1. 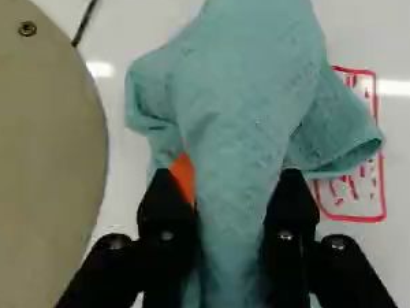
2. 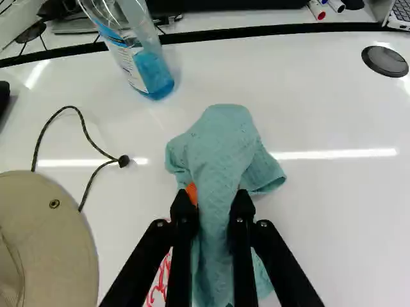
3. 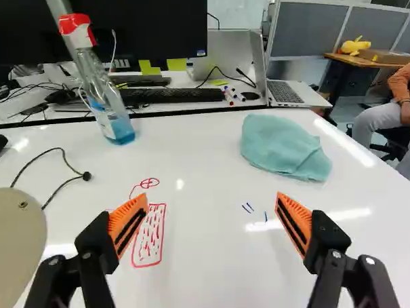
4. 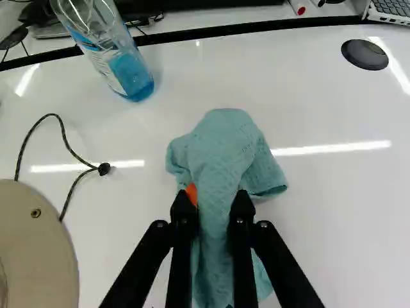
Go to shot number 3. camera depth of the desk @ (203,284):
19.3 cm
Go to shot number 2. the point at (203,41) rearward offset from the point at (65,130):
6.9 cm
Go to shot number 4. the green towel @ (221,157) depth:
12.1 cm
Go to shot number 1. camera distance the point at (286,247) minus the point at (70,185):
-9.8 cm
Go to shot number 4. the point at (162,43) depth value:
33.1 cm
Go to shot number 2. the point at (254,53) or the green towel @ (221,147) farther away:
the point at (254,53)
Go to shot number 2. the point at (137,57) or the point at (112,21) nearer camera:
the point at (112,21)
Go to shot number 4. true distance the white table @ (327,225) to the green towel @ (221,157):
17.3 cm
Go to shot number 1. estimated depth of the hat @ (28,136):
22.1 cm
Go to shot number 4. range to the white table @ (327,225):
18.8 cm
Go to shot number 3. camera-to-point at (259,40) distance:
60.4 cm
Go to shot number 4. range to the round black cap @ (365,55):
28.4 cm
